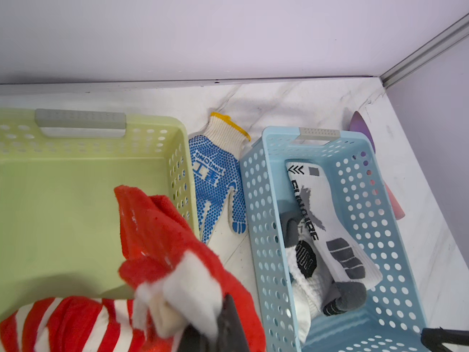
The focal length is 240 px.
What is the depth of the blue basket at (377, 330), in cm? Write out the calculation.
Actual size: about 22.2 cm
Edge pixels: (254, 266), (403, 246)
Size in pixels = sqrt((403 - 254)^2 + (266 - 246)^2) = 150 px
Depth = focal length * actual size / size in pixels = 240 * 22.2 / 150 = 35.5 cm
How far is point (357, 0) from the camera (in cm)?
36.7
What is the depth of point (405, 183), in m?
0.527
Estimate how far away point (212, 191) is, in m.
0.352
